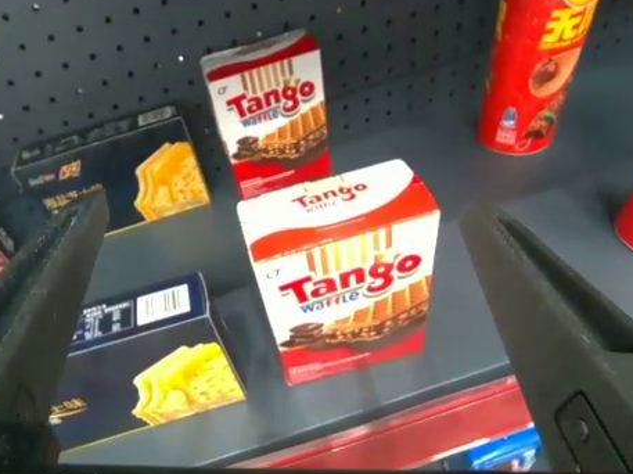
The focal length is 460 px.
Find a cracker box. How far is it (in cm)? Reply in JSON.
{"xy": [341, 251], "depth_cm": 23.3}
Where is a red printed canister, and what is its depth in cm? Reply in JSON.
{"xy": [547, 7], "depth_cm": 34.8}
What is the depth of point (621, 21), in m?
0.528
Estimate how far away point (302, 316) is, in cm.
26.6
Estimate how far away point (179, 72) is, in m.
0.425
